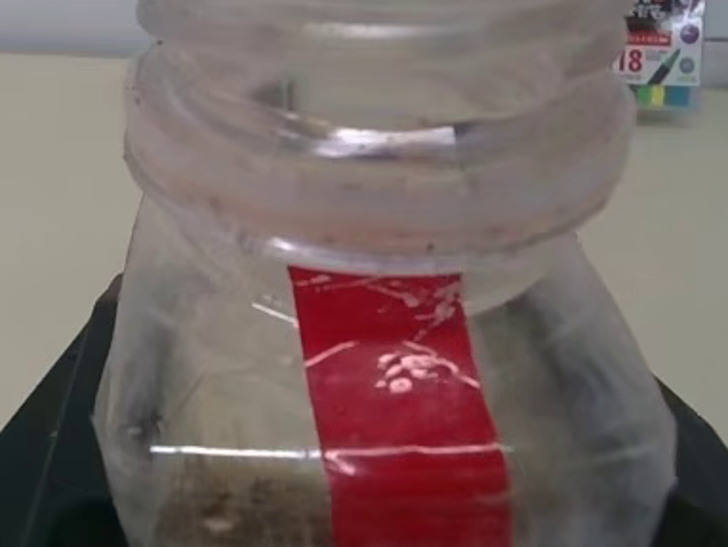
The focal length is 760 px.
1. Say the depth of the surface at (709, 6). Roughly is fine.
0.64 meters.
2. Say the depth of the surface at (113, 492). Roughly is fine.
0.06 meters.
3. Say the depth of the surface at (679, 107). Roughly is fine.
0.56 meters.
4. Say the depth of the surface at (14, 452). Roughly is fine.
0.06 meters.
